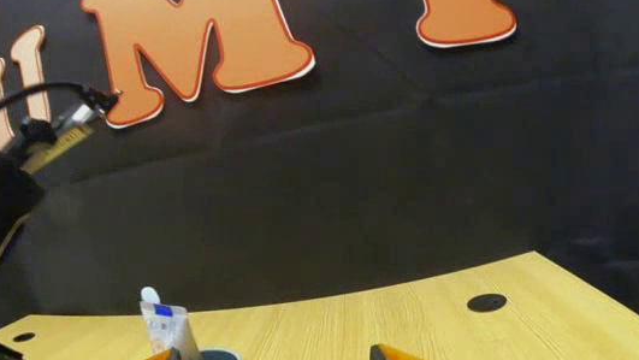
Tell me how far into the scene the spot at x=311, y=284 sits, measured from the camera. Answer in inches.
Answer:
23 inches
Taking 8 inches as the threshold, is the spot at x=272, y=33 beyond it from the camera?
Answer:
yes
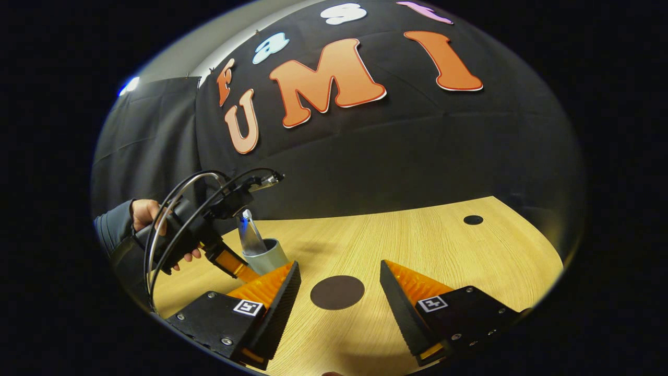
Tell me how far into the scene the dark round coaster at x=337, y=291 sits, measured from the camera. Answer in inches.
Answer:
8 inches
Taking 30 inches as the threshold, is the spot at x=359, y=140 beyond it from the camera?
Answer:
no
